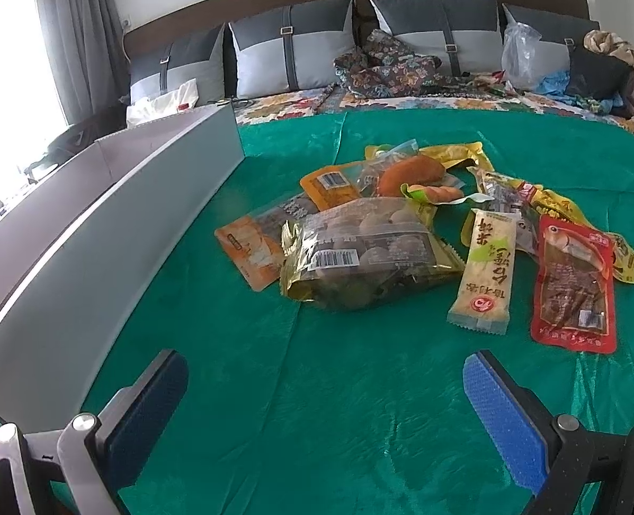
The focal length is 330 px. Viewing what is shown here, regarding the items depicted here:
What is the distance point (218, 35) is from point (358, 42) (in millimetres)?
667

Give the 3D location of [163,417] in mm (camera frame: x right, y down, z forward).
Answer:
(-48, 50, 85)

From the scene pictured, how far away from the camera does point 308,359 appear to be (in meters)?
0.205

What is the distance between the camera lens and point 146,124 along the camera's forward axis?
0.461 meters

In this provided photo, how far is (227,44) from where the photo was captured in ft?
4.173

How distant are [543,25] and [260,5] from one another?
1315 millimetres

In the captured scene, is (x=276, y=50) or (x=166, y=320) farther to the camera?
(x=276, y=50)

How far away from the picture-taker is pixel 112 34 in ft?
4.328

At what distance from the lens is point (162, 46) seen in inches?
52.11

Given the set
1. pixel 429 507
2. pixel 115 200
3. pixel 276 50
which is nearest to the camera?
pixel 429 507

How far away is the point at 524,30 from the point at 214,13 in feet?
4.678

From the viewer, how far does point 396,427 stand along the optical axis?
0.158m

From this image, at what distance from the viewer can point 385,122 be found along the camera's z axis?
21.51 inches

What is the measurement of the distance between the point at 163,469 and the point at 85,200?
1.728ft

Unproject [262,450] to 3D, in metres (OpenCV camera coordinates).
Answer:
(-0.031, 0.108, 0.159)

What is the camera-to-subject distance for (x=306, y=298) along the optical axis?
0.218m

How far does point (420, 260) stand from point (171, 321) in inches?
7.91

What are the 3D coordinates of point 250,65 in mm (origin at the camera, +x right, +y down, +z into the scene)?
(-293, -839, 1234)

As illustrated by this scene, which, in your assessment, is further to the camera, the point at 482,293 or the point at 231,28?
the point at 231,28

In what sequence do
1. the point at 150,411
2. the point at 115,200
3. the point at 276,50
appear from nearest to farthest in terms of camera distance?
the point at 150,411, the point at 115,200, the point at 276,50

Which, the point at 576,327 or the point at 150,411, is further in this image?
the point at 576,327

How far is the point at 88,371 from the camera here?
205 millimetres

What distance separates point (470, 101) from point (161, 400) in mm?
1104
